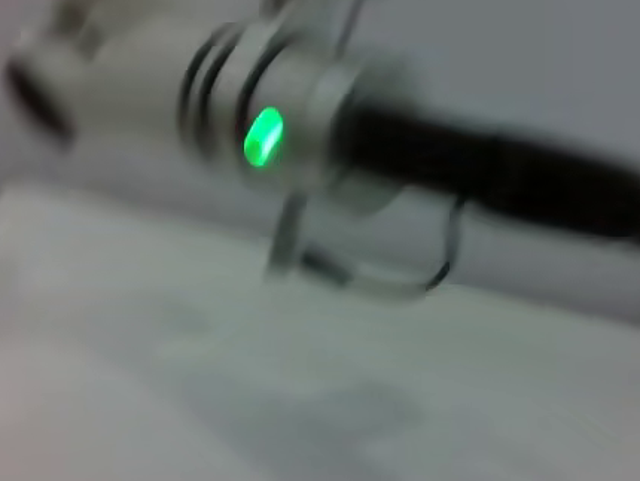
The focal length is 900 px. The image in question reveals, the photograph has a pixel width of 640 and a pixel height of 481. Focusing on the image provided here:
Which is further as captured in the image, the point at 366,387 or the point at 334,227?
the point at 334,227

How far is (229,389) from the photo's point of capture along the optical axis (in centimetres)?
49.8

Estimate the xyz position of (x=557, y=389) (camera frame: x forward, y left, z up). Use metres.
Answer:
(0.607, -0.162, -0.102)

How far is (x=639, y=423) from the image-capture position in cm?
59.5

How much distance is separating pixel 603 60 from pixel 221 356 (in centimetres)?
42.1

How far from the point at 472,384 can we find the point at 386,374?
6.1 centimetres

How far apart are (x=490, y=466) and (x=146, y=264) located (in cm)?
27.0

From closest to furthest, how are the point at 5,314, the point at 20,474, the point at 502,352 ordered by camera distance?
the point at 20,474
the point at 5,314
the point at 502,352

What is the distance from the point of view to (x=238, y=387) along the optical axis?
1.648ft

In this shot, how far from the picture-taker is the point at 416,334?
629 mm

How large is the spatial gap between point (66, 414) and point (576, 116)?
1.653ft

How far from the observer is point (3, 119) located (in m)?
0.73

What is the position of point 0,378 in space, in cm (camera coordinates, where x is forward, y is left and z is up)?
(44.9, 15.5, -6.8)

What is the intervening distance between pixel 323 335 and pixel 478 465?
14.5cm

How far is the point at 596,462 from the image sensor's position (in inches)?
20.81

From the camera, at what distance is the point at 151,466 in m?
0.42

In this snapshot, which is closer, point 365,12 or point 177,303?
point 177,303

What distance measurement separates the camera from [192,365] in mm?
512

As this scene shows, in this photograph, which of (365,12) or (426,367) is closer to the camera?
(426,367)

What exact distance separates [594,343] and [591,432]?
0.16 meters

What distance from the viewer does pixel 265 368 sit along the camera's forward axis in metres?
0.53

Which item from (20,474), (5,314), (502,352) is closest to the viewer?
(20,474)

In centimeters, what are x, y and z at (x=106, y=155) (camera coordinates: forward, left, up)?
(74.8, 17.3, 6.9)
